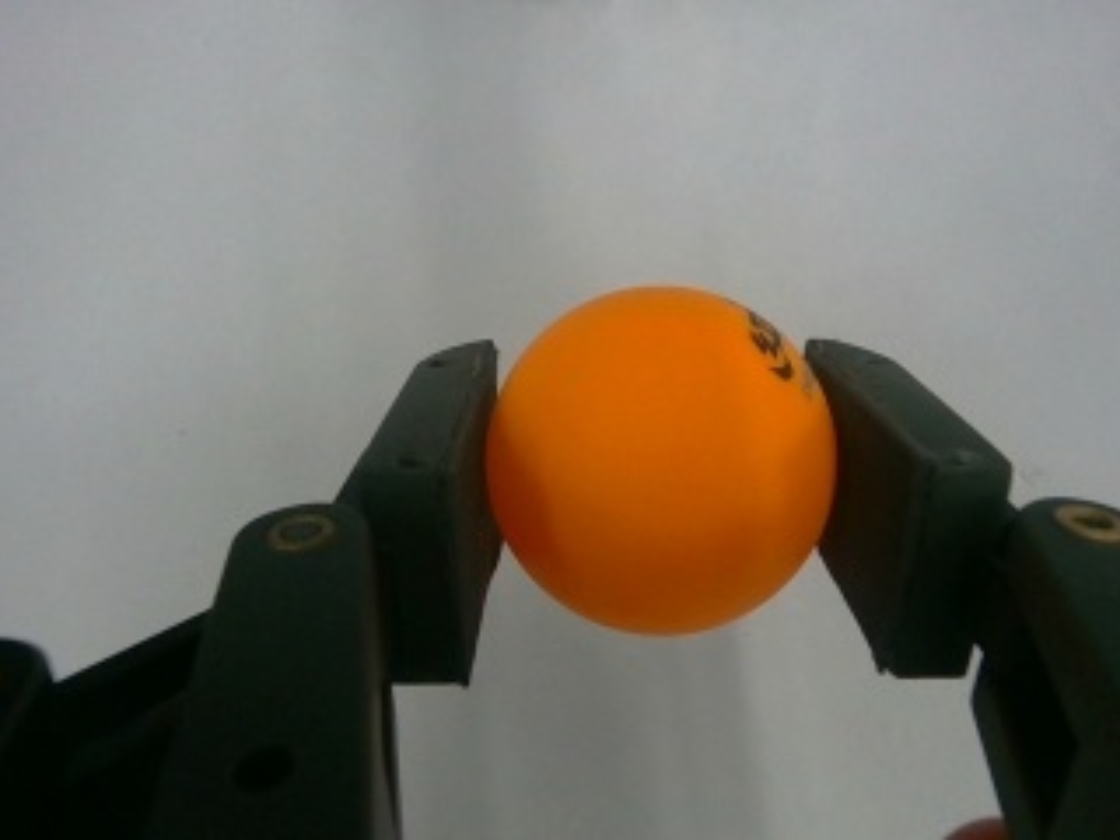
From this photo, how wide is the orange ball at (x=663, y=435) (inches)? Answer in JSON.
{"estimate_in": 1.6}
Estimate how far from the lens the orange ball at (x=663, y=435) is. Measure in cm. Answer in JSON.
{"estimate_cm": 8.1}
